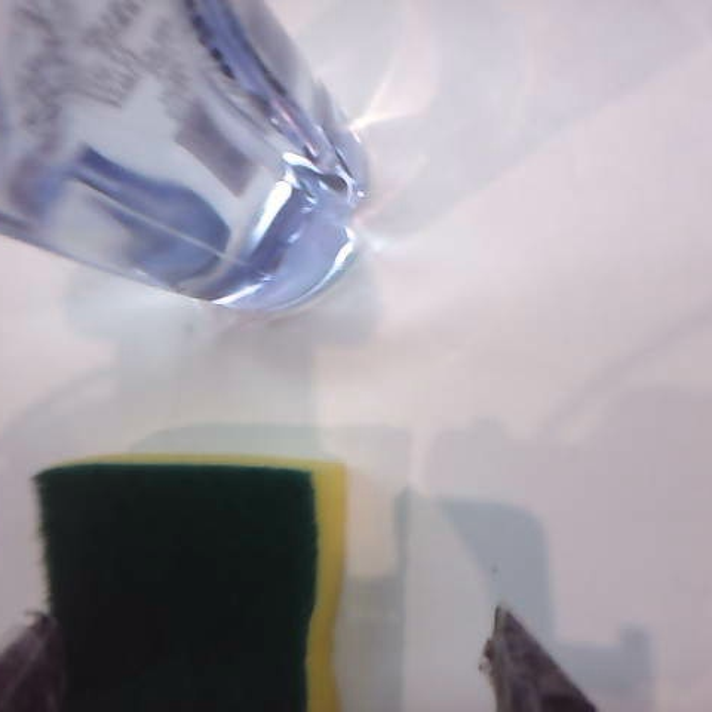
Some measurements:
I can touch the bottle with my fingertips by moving 1.8 centimeters left, 5.7 centimeters up and 3.7 centimeters forward.
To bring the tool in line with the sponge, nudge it left.
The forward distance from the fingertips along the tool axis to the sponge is 4.0 centimeters.
